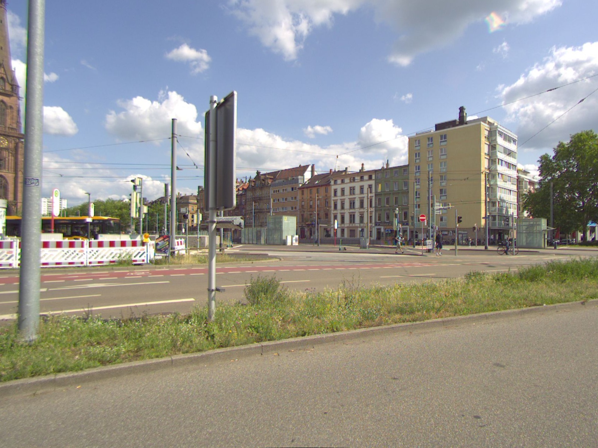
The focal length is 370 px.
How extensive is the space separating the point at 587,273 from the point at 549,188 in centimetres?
6733

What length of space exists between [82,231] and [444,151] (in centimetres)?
6583

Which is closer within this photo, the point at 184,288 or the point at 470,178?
the point at 184,288

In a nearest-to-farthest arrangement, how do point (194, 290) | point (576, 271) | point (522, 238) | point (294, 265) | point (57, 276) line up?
point (194, 290) < point (576, 271) < point (57, 276) < point (294, 265) < point (522, 238)

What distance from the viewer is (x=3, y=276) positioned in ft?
37.3

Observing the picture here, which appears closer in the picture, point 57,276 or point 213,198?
point 213,198

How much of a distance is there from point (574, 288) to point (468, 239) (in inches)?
2183

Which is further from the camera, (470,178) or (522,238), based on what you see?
(470,178)

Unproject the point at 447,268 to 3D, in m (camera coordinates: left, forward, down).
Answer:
(-6.40, 15.74, 1.86)

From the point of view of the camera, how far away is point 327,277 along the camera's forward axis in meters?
11.9

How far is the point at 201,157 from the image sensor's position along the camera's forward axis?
6.12 meters

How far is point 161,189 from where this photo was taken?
15985 millimetres

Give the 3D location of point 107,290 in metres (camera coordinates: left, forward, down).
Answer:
(4.70, 9.14, 1.56)

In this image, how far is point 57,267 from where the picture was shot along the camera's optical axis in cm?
1353

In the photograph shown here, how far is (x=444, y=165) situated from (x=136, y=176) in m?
66.6

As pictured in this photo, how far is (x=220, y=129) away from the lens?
560 cm

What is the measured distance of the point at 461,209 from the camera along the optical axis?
7180 cm

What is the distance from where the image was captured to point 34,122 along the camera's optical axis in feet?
14.6

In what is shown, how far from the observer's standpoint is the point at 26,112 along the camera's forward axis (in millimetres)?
4334

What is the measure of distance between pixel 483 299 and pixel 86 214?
32.6 meters

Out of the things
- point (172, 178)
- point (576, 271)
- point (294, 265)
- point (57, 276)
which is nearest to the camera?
point (576, 271)

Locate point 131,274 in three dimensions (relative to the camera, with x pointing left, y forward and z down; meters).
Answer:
(5.41, 12.03, 1.57)

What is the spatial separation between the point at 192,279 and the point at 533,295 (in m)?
8.73
